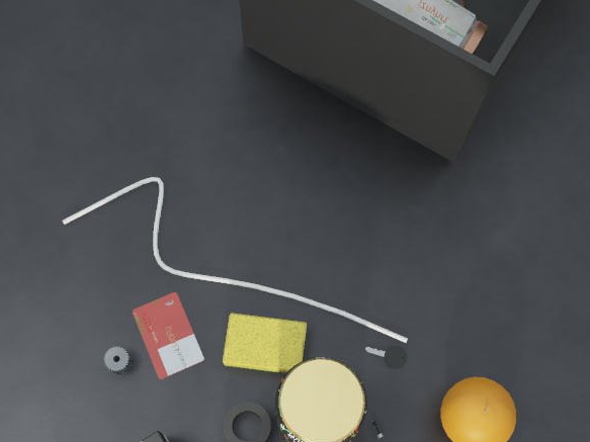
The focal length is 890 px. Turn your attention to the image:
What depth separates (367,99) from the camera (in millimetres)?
1052

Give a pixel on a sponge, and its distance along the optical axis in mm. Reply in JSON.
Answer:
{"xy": [263, 343], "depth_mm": 970}

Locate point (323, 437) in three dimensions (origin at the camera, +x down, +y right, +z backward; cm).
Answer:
(20.2, 2.6, -82.9)

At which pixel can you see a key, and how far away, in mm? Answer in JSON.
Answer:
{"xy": [391, 356], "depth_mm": 989}

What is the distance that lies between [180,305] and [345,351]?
193mm

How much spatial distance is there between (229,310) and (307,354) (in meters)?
0.101

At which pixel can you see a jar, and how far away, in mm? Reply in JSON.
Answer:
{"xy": [320, 407], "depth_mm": 838}

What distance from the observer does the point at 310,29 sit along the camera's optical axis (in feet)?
3.235

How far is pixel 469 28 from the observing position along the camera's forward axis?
100.3 centimetres

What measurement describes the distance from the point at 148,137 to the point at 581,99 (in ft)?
1.742

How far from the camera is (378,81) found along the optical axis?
3.275 feet

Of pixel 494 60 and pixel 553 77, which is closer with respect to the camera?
pixel 494 60

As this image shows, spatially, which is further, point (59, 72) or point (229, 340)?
point (59, 72)

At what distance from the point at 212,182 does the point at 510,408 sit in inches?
16.66

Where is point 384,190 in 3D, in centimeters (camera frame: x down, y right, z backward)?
(-3.6, 10.5, -105.5)

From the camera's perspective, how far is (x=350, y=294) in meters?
1.014

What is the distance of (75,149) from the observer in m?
1.068

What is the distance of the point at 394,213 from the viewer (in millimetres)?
1045

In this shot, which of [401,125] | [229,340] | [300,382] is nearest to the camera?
[300,382]

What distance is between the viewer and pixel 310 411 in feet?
2.746
